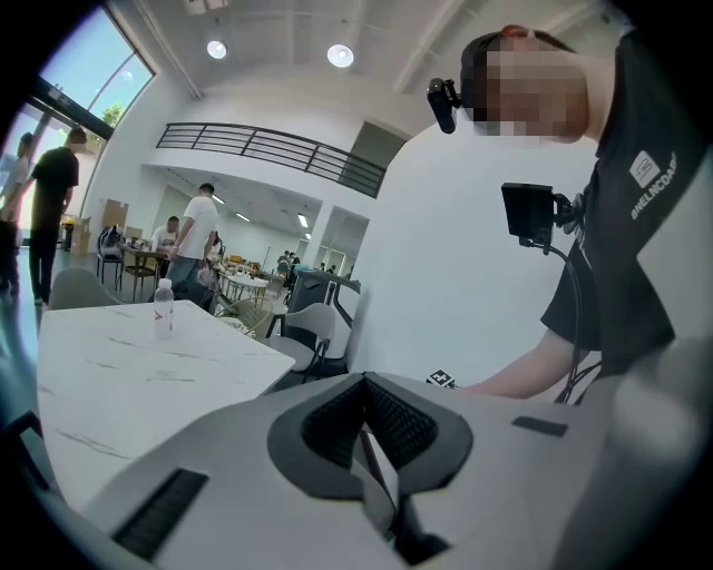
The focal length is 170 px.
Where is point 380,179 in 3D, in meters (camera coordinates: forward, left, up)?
(3.144, -0.436, 2.281)

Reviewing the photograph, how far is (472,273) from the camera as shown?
0.684 meters

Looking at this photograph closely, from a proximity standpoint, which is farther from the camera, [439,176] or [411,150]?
[411,150]

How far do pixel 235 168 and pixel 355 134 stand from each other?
2658mm

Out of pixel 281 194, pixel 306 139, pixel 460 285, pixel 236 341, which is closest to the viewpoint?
pixel 236 341

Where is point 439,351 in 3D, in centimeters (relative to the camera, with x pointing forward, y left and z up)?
(73.4, -38.2, -30.0)

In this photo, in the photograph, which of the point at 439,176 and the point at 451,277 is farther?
the point at 439,176

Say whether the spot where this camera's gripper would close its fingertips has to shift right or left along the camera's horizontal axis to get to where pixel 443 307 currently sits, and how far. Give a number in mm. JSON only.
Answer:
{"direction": "right", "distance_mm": 421}

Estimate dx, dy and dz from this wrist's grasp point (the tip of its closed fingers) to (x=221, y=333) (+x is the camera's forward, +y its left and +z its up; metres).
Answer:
(0.439, 0.559, -0.125)

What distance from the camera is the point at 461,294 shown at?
2.348 feet

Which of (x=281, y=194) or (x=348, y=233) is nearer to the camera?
(x=281, y=194)

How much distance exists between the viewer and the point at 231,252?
5.567 metres

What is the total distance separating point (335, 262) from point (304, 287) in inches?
211.66

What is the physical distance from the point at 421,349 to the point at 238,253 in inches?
281.40

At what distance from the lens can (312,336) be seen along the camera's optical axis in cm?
156.0

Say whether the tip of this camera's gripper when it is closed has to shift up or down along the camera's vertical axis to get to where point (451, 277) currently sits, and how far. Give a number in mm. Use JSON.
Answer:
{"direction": "up", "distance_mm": 110}

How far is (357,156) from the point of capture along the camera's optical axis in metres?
3.012

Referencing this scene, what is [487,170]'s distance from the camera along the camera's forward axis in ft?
2.217

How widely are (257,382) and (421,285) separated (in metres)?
0.979

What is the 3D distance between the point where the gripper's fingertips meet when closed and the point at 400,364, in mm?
1000

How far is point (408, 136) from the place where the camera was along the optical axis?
3118mm

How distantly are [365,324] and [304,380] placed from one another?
817 millimetres

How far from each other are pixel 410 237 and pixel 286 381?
171.6cm

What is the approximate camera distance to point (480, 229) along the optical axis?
0.685m

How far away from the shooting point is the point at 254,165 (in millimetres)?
2448

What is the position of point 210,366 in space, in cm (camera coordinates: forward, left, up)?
(36.3, 43.0, -22.5)

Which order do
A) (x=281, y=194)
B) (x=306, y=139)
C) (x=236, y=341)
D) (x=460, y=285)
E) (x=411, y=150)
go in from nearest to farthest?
(x=236, y=341) → (x=460, y=285) → (x=411, y=150) → (x=306, y=139) → (x=281, y=194)
